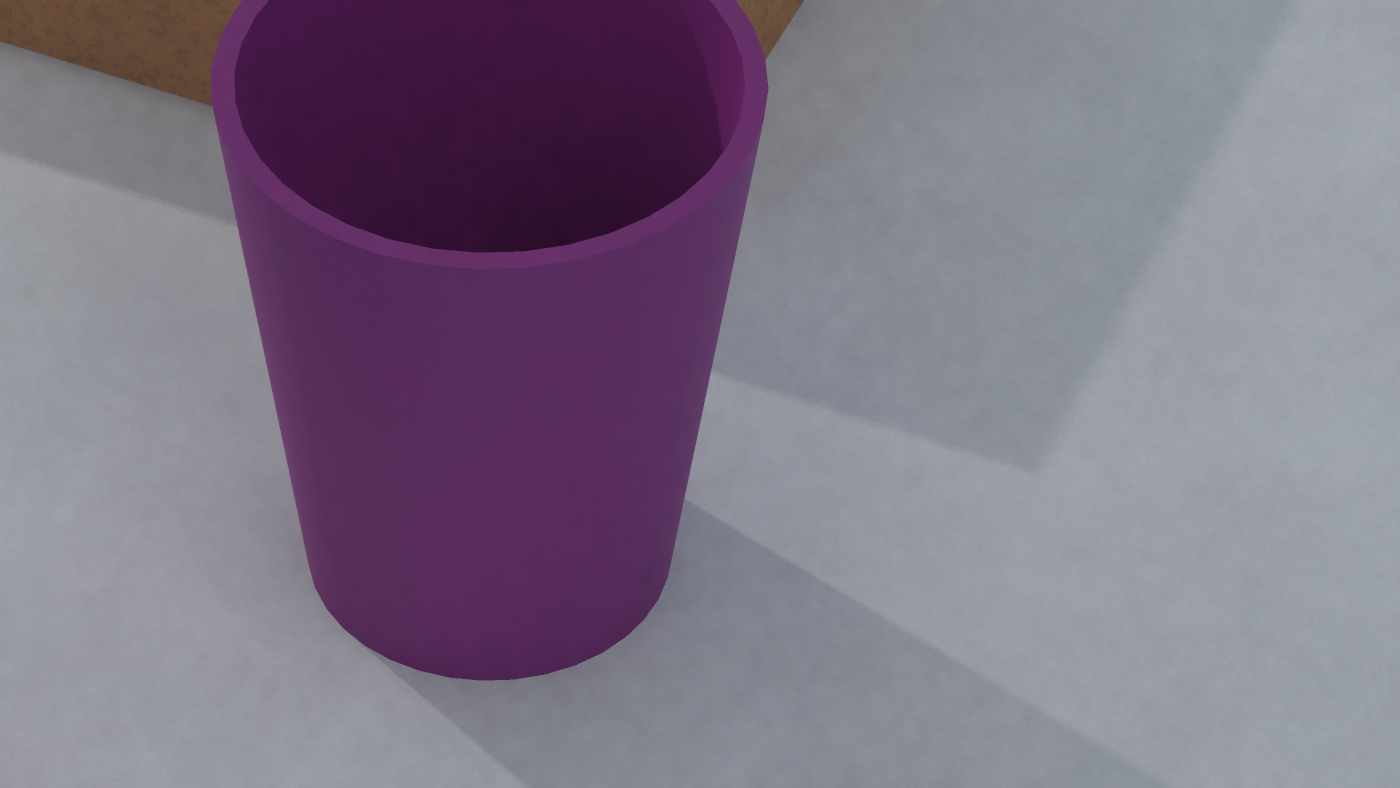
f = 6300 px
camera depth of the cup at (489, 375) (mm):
800
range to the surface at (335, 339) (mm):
804
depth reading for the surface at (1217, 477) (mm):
883
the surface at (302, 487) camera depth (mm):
842
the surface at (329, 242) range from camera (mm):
789
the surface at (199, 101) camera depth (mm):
933
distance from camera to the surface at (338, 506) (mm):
834
